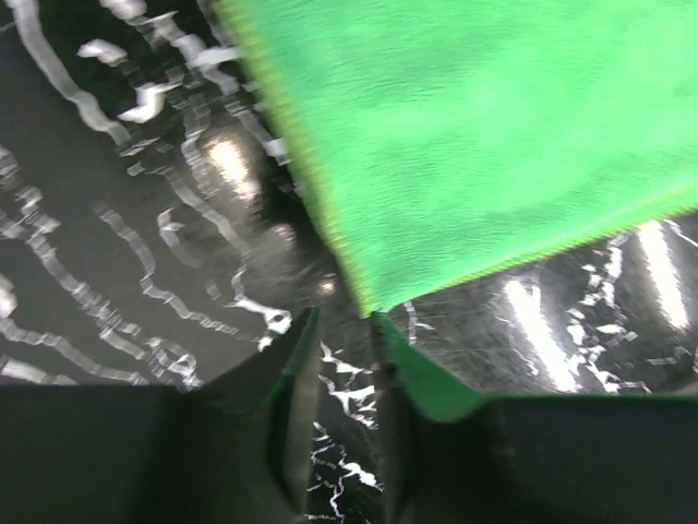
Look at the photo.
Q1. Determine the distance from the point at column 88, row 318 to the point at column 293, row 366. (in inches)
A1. 5.3 inches

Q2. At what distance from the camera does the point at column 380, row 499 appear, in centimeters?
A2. 28.5 centimeters

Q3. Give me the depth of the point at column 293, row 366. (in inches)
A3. 4.3 inches

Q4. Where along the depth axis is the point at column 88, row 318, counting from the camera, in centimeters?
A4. 19.4 centimeters

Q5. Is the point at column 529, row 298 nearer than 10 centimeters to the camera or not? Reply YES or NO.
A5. NO

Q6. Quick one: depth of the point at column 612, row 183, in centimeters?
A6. 18.6 centimeters

